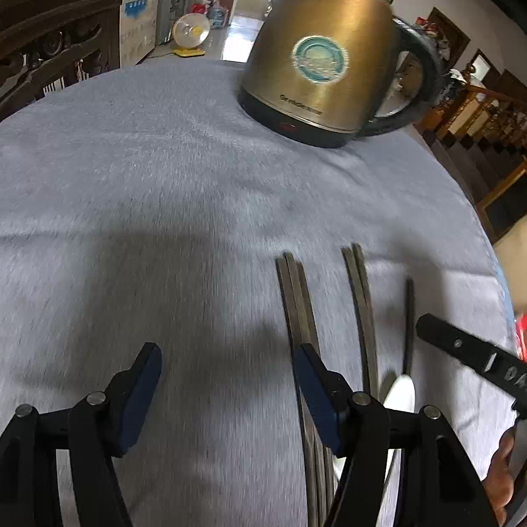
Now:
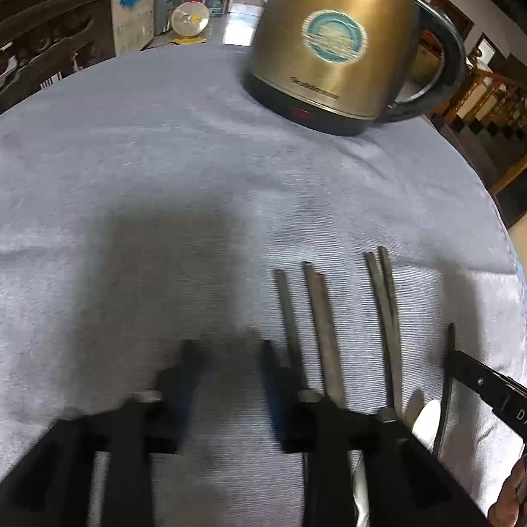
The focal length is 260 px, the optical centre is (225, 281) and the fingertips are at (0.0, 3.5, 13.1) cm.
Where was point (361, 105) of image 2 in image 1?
[342, 120]
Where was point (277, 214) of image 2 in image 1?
[263, 213]
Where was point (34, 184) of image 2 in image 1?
[47, 177]
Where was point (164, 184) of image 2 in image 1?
[166, 184]
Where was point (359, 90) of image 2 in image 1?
[341, 107]
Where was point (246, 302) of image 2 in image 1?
[235, 283]
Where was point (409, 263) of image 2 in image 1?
[382, 258]
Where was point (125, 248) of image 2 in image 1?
[131, 235]
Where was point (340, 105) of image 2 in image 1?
[324, 120]
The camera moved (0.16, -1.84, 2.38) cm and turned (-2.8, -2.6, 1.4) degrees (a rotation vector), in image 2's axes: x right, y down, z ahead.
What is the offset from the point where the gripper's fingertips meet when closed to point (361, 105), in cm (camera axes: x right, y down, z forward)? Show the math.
Match in image 1: (342, 120)
Lens distortion: too large to triangulate
Depth by eye ≈ 17.6 cm
Right of the camera ≈ 12.7 cm
Down from the camera ≈ -16.4 cm
From the fingertips = (right, down, depth) - fingertips = (12.7, -16.4, 17.6) - (0.0, 3.5, 13.1) = (12.7, -19.9, 4.5) cm
Between the fingers? no
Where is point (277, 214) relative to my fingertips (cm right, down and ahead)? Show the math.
Match in image 1: (263, 213)
Lens distortion: too large to triangulate
Depth by eye ≈ 16.0 cm
Right of the camera ≈ 3.3 cm
Down from the camera ≈ -4.3 cm
From the fingertips = (right, down, depth) - fingertips = (3.3, -4.3, 16.0) - (0.0, 3.5, 13.1) = (3.3, -7.8, 2.9) cm
Between the fingers? no
